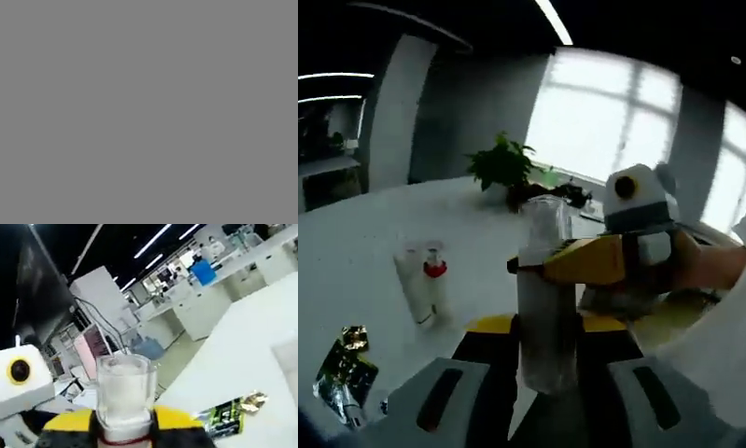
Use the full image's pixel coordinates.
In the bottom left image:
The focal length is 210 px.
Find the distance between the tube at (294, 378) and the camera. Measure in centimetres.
About 23 centimetres.
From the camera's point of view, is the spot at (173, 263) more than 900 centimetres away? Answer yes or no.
No
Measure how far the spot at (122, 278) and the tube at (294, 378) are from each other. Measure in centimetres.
Straight line: 573 centimetres.
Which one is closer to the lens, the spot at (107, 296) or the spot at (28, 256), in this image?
The spot at (28, 256) is in front.
